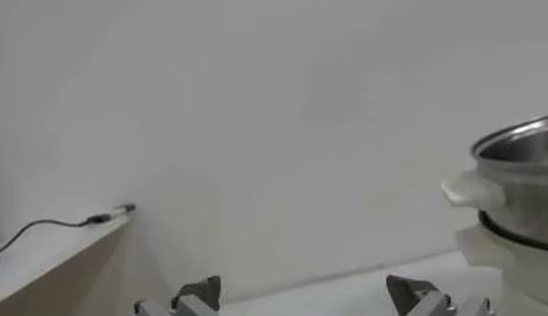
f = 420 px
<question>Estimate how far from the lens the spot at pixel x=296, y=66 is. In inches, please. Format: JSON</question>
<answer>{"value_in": 28.5}</answer>
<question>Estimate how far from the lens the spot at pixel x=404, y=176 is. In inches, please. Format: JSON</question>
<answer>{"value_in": 28.6}</answer>
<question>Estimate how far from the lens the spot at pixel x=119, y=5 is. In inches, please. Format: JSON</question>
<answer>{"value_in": 29.3}</answer>
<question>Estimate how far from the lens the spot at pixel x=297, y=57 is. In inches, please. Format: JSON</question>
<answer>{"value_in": 28.5}</answer>
